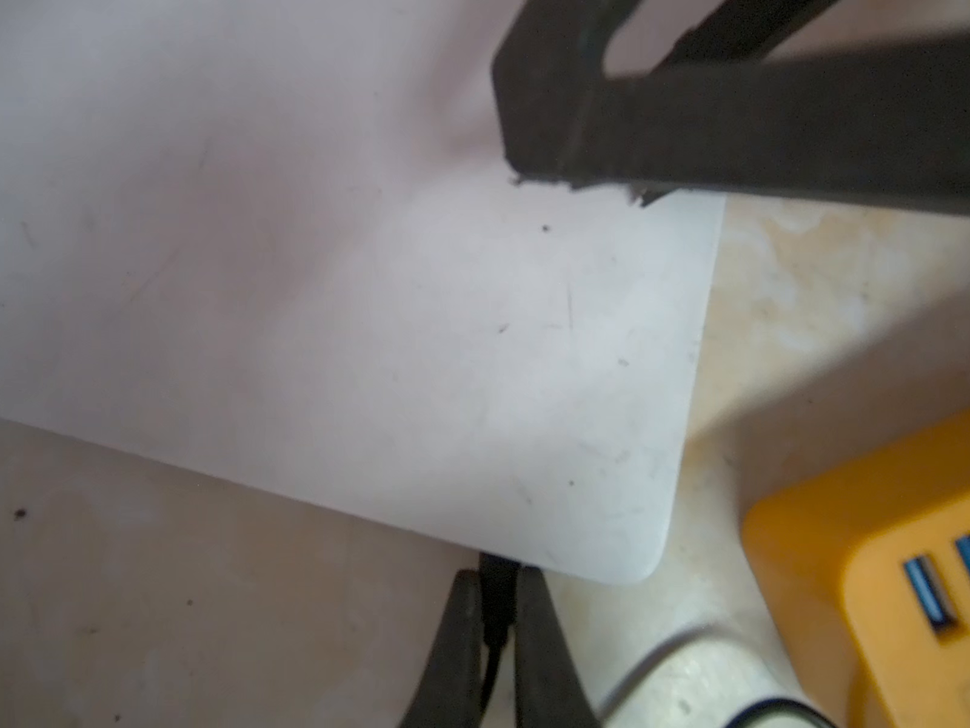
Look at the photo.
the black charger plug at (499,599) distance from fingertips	0.4 centimetres
